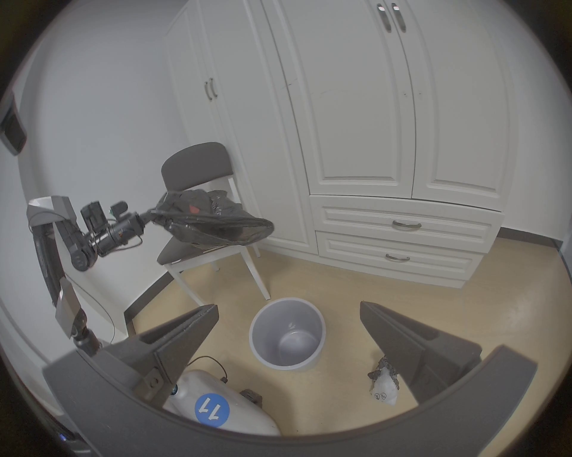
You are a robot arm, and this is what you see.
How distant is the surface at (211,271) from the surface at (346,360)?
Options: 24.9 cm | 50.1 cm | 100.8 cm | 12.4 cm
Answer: 100.8 cm
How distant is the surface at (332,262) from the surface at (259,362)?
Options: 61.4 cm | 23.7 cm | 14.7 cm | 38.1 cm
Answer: 61.4 cm
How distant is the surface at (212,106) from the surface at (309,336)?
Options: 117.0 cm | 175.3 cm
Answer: 117.0 cm
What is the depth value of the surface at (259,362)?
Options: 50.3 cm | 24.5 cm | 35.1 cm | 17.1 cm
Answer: 50.3 cm
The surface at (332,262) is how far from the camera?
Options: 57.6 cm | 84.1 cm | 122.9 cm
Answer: 84.1 cm
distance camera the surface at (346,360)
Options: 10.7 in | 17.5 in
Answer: 17.5 in
